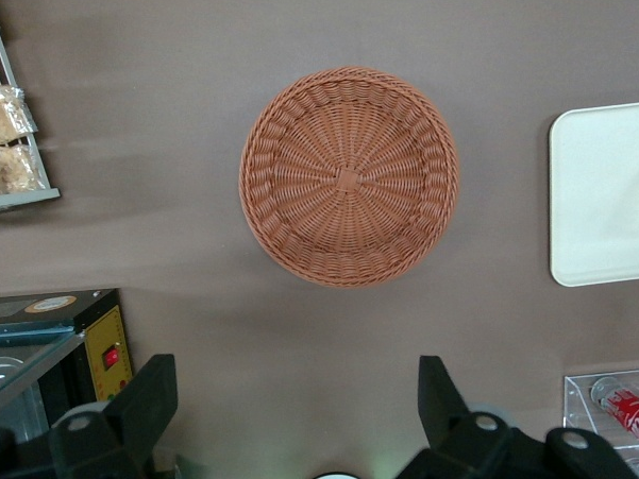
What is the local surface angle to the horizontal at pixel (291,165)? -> approximately 0°
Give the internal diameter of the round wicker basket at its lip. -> approximately 27.4 centimeters
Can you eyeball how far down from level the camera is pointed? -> approximately 77°
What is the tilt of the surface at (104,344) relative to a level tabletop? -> approximately 89°
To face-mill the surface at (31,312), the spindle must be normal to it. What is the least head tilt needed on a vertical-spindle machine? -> approximately 89°
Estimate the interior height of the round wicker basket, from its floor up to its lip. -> approximately 4.6 centimeters
